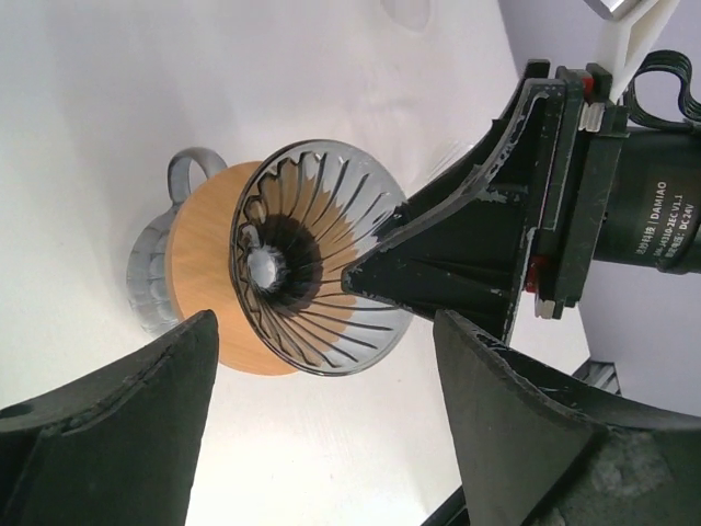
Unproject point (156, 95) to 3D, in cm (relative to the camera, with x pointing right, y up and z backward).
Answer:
(-14.2, 12.2, -33.5)

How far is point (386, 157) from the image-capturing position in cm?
48.0

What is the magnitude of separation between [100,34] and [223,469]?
31.8 centimetres

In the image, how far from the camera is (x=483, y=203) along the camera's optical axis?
0.186 m

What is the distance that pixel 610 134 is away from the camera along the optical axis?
162 millimetres

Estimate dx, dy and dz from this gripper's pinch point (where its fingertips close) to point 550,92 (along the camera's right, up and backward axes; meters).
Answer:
(0.072, 0.073, -0.005)

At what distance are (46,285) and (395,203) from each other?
21.7 cm

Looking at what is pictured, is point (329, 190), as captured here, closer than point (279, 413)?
Yes

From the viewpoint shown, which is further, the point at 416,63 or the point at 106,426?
the point at 416,63

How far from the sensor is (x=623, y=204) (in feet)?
0.590

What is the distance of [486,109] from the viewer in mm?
609

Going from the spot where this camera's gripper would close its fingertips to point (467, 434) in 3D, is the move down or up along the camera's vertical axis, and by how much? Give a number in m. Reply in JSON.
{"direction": "down", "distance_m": 0.024}

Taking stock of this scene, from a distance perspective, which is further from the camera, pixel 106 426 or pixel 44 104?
pixel 44 104

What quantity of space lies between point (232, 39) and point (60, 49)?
13.2 centimetres

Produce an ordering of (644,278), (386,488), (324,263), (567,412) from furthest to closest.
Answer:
(644,278) > (386,488) > (324,263) > (567,412)

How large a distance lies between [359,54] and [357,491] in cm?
41.5

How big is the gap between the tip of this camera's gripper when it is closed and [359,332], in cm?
9.8

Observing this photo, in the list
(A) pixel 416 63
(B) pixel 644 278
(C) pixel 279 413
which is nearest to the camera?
(C) pixel 279 413

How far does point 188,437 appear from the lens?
0.115 m

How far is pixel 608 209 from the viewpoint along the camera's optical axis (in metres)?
0.182

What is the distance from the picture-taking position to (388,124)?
19.22 inches

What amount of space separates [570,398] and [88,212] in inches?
12.06

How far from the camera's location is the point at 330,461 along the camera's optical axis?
1.300 ft

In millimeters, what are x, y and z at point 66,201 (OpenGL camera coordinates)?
(-181, 39, -291)

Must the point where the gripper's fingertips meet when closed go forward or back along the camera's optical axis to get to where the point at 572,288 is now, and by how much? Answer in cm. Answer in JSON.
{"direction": "forward", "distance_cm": 4.0}

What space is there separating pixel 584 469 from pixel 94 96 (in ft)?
1.140

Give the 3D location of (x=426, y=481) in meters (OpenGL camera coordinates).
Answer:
(0.075, -0.216, -0.466)
